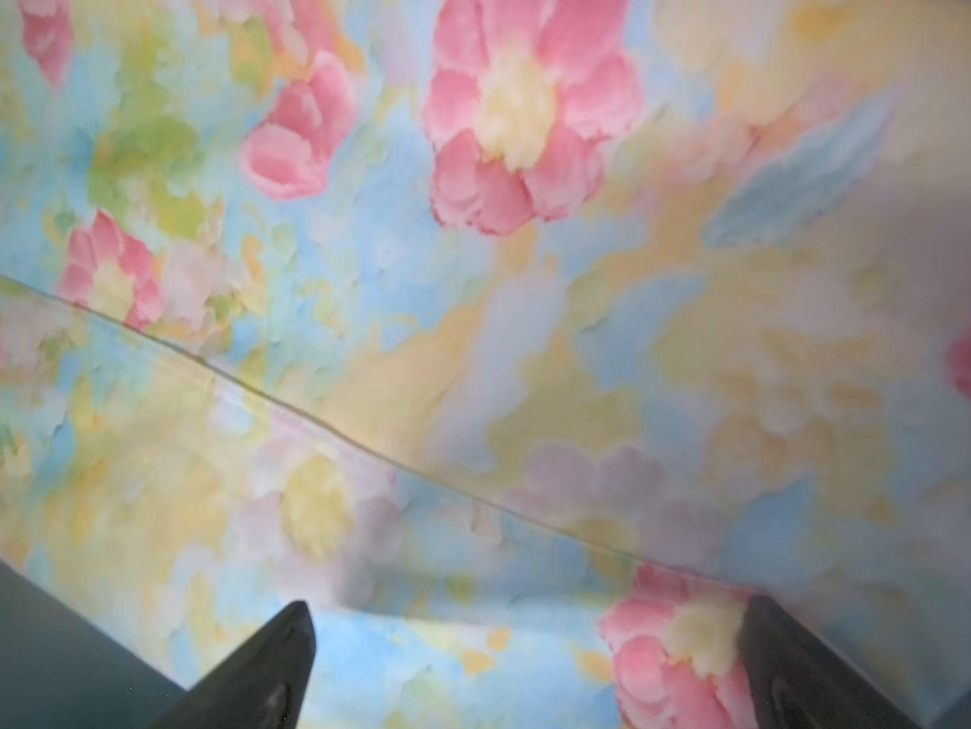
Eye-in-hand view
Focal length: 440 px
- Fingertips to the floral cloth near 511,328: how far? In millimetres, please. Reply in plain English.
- The gap is 64 mm.
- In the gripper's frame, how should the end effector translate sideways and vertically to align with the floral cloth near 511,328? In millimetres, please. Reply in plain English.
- Move 1 mm to the left and 52 mm up.
